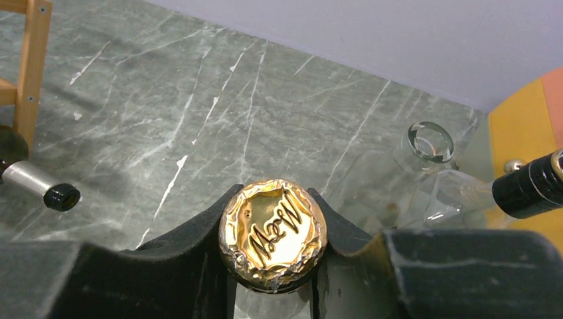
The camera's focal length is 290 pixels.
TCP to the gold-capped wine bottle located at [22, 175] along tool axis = 3.7 in
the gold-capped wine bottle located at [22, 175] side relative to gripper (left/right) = Left
